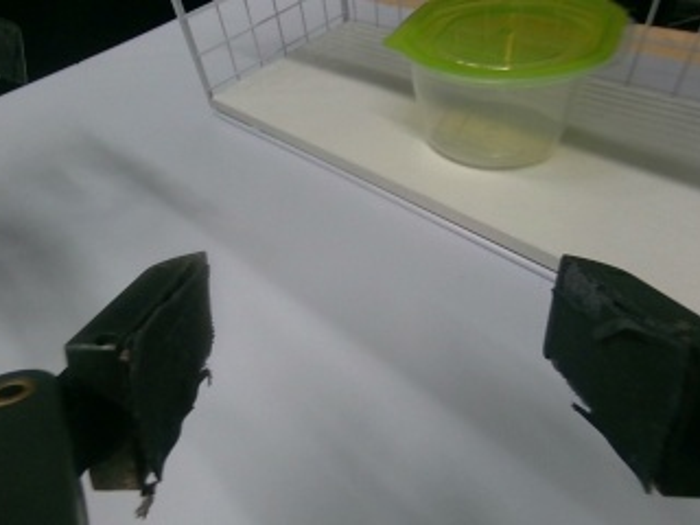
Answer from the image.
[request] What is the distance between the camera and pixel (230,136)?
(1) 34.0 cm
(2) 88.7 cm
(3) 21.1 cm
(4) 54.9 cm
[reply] 1
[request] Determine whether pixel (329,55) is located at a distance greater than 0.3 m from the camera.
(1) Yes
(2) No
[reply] 1
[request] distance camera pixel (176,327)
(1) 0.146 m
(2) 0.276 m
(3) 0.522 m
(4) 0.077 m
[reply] 4
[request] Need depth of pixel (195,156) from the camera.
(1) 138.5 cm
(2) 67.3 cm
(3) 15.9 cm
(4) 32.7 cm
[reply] 4
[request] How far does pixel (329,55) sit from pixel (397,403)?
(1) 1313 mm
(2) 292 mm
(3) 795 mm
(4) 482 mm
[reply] 2
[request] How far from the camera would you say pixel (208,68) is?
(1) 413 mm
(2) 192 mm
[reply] 1
